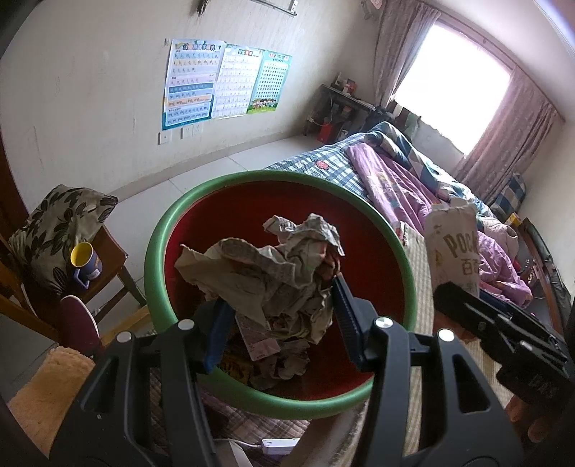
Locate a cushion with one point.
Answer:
(54, 230)

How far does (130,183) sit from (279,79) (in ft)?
4.88

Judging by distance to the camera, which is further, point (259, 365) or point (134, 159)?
point (134, 159)

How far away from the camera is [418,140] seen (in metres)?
2.30

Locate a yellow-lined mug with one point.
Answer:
(86,260)

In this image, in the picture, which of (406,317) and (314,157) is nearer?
(406,317)

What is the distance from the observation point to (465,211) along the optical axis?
0.11m

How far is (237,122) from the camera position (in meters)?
1.66

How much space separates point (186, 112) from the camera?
1.20 meters

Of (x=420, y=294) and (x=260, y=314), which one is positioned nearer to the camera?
(x=260, y=314)

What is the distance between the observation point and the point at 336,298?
0.10 metres

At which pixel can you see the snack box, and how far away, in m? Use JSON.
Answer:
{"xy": [455, 244], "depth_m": 0.112}

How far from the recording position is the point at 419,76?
1863mm

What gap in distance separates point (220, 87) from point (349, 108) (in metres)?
1.81

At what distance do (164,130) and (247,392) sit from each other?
146.7 centimetres

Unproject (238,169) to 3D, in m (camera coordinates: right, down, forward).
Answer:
(-0.393, -0.461, 1.754)

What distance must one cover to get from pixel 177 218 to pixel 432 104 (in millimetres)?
2996

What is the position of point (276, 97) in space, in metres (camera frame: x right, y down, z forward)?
(-0.092, -1.202, 1.839)

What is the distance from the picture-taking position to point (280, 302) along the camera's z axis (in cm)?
9.3

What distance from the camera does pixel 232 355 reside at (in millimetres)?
251
